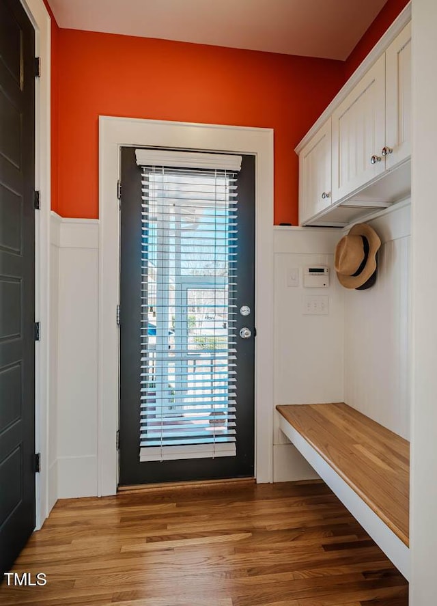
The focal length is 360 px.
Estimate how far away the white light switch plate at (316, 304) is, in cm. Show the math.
Edge pixels: (303, 305), (329, 305)
Actual size ≈ 17.8 cm
Apparent size = 329 - 303 = 26 px
Depth = focal length * actual size / apparent size = 360 * 17.8 / 26 = 246.5 cm
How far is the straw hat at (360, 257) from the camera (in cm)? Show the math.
Edge pixels: (361, 223), (351, 290)
Actual size ≈ 38.6 cm
Apparent size = sqrt((361 - 351)^2 + (290 - 223)^2) = 68 px
Depth = focal length * actual size / apparent size = 360 * 38.6 / 68 = 204.4 cm
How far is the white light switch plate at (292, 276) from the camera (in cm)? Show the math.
Edge pixels: (293, 268), (293, 287)
Actual size ≈ 12.8 cm
Apparent size = 287 - 268 = 19 px
Depth = focal length * actual size / apparent size = 360 * 12.8 / 19 = 242.5 cm
